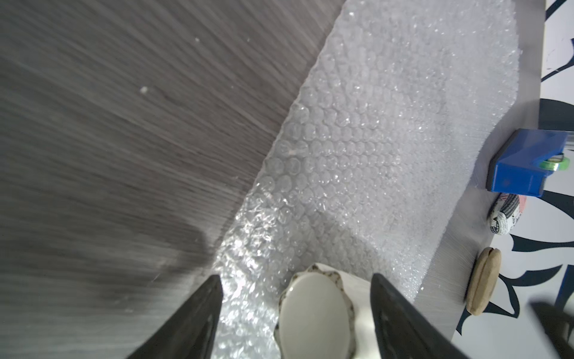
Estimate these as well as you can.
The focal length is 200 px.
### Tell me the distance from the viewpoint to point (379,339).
That's 8.5 cm.

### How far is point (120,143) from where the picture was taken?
I'd say 7.2 cm.

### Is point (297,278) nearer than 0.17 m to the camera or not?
Yes.

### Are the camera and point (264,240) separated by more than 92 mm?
Yes.

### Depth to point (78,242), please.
About 7.2 cm from the camera.

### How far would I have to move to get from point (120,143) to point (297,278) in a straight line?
roughly 11.0 cm

